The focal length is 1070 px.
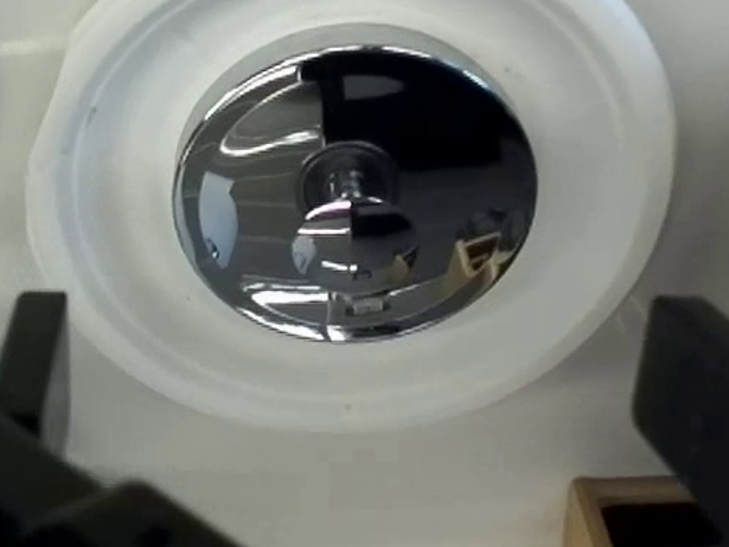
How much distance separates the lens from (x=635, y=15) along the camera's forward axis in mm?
368

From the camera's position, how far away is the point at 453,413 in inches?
17.62

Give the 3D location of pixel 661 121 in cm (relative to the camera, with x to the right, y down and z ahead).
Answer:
(9.4, -5.0, 37.2)

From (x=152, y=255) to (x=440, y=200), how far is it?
0.109 meters

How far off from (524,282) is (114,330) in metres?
0.158

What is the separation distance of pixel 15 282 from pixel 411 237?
157 millimetres

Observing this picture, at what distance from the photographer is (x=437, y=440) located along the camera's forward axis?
0.487 metres

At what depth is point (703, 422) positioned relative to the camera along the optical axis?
154 mm

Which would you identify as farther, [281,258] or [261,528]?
[261,528]

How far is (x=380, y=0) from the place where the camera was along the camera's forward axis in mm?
352

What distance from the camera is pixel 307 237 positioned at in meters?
0.398

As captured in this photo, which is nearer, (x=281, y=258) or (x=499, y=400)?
(x=281, y=258)

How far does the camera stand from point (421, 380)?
0.446 metres

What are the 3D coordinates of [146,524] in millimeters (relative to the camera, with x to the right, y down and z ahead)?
(-19, 22, 92)

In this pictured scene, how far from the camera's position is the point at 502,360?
0.439 meters

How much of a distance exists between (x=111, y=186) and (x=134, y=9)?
0.254ft

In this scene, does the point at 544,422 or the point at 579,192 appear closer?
the point at 579,192

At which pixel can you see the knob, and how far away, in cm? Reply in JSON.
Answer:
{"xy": [351, 178], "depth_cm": 38.5}
